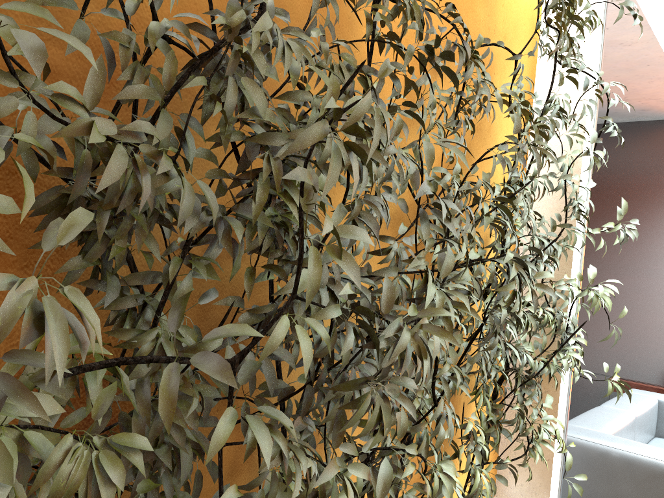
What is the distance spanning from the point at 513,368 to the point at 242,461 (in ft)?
4.03

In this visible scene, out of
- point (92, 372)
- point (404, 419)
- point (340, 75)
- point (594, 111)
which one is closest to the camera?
point (92, 372)

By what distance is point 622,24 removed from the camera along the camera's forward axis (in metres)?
3.43

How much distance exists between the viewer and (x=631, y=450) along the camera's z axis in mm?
2797

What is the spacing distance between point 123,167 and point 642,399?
4.29 meters

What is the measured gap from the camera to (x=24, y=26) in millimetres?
972

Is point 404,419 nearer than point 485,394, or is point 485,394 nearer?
point 404,419

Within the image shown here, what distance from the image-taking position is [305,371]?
2.64 feet

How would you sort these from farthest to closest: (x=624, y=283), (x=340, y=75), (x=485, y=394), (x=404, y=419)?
1. (x=624, y=283)
2. (x=485, y=394)
3. (x=404, y=419)
4. (x=340, y=75)

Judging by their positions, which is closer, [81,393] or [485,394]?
[81,393]

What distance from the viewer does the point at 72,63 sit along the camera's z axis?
3.41ft

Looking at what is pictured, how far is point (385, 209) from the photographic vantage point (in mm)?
1536

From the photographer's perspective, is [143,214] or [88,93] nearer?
[88,93]

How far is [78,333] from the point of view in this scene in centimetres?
58

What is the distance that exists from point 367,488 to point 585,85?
1832 mm

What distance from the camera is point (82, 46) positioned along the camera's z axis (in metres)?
0.63

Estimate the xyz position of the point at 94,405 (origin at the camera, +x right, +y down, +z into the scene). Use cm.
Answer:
(-29, 19, 71)

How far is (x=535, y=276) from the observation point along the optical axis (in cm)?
156

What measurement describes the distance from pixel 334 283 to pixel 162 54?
0.59m

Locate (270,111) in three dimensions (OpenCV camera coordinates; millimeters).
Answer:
(-109, -245, 1023)

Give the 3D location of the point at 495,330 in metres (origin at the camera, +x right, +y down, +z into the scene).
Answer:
(0.39, 0.20, 1.39)

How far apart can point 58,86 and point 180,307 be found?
1.01 ft

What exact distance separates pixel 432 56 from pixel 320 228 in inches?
18.1
